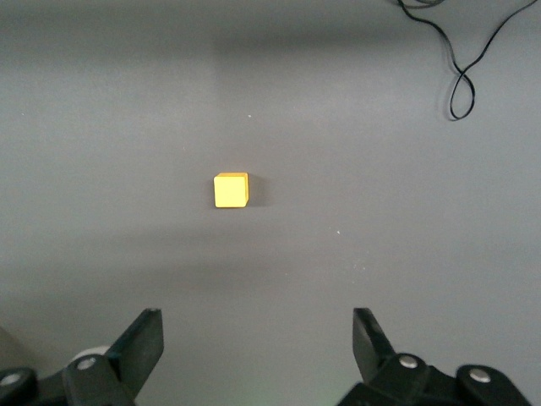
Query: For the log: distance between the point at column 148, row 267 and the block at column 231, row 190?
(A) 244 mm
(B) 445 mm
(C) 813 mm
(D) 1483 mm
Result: (A) 244 mm
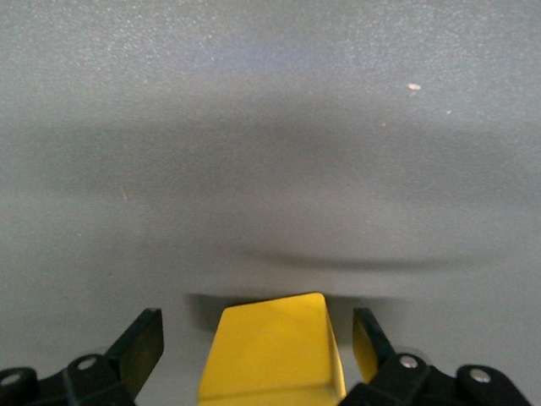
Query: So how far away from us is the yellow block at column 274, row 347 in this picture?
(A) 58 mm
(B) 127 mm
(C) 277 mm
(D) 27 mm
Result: (B) 127 mm
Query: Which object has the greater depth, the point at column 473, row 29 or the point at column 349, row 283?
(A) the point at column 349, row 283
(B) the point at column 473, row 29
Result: (A) the point at column 349, row 283
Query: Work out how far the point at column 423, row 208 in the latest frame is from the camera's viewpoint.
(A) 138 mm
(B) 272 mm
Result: (A) 138 mm
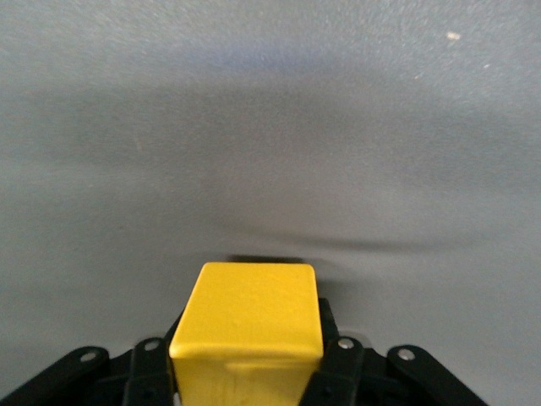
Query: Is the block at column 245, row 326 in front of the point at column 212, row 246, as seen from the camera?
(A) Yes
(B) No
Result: (A) Yes
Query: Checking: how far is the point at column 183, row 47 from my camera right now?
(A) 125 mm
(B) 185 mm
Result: (A) 125 mm
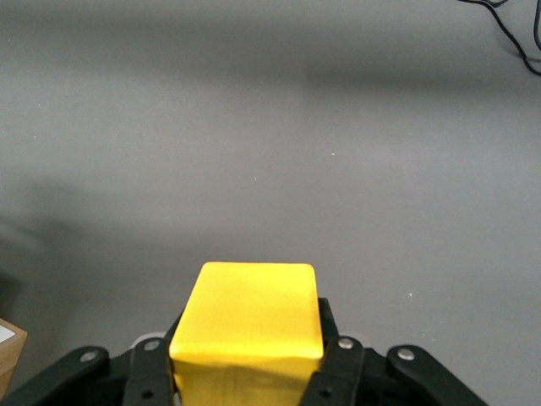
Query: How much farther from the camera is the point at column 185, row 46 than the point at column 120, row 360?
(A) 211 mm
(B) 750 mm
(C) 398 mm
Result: (C) 398 mm
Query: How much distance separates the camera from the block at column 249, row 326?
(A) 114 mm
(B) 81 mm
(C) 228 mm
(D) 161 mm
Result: (A) 114 mm
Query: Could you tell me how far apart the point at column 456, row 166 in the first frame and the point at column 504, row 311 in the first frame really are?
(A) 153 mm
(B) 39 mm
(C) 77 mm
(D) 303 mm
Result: (D) 303 mm
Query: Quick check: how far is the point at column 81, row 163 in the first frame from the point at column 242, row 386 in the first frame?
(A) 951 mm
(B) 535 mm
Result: (B) 535 mm
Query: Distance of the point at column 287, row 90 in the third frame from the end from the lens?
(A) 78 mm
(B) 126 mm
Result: (B) 126 mm
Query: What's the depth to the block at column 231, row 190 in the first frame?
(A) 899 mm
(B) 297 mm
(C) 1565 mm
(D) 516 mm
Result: (D) 516 mm
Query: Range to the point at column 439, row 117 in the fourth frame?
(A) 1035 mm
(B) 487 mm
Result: (B) 487 mm
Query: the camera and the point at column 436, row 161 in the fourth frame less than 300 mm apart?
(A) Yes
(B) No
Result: (B) No
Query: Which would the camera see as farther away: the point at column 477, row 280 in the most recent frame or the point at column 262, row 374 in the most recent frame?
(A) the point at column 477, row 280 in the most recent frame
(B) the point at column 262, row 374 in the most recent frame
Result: (A) the point at column 477, row 280 in the most recent frame
